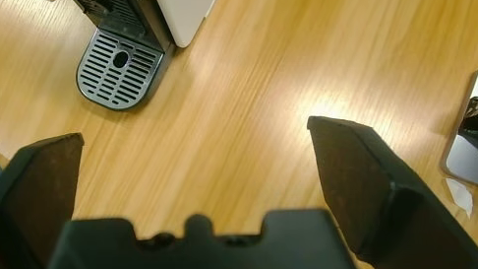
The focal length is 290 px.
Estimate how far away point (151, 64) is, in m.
0.30
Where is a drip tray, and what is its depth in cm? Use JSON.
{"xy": [119, 71], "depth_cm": 30.6}
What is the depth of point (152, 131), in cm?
31.8
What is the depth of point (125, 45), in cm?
30.8
